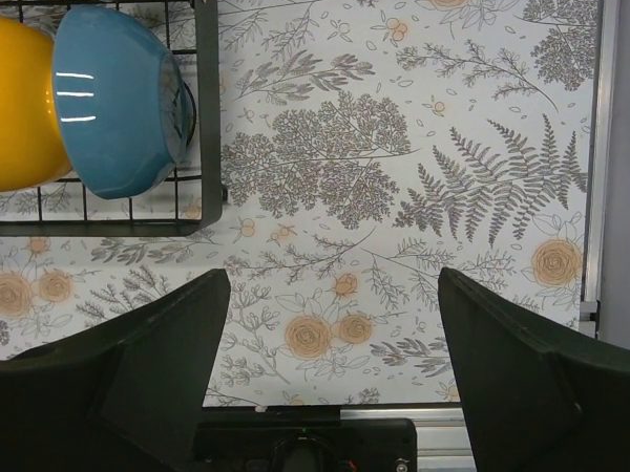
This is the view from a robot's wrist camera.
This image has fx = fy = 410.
gripper lateral delta to the blue bowl located at (124, 114) ... 11.4 centimetres left
the orange-yellow bowl located at (34, 157) left/right of gripper ... Left
fingers to the blue bowl located at (124, 114) forward along the gripper's pointing direction ... 10.7 centimetres
the orange-yellow bowl located at (34, 157) approach depth from the jaw tips ... 10.6 centimetres
the rack located at (26, 215) left/right of gripper ... Left
range to the rack located at (26, 215) ... 34.0 centimetres
